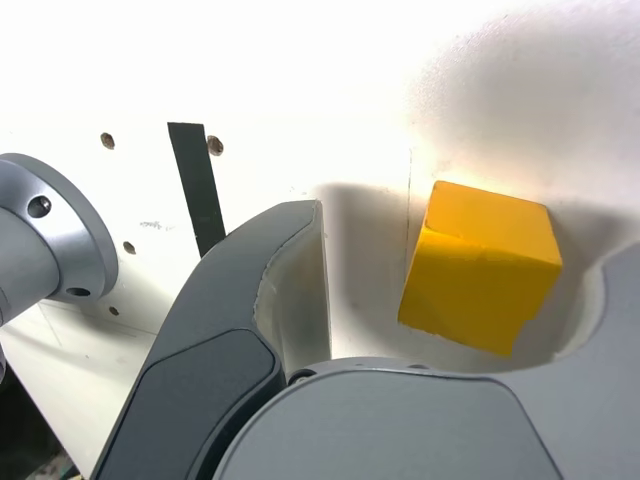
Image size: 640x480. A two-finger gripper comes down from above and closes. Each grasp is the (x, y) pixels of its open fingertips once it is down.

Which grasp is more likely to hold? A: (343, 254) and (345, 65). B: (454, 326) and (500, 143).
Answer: B

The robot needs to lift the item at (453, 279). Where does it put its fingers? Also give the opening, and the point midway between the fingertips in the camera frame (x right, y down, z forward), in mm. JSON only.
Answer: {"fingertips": [[370, 217], [557, 309]], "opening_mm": 80, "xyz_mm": [56, 8, 152]}

